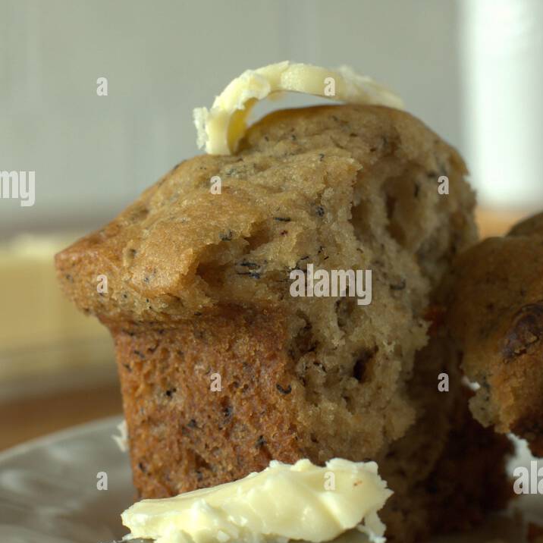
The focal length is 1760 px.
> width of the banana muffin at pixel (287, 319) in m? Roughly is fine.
~0.07 m.
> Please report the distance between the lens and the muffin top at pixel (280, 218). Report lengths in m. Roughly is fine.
~0.28 m.
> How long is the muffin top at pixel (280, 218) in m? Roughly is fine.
~0.07 m.
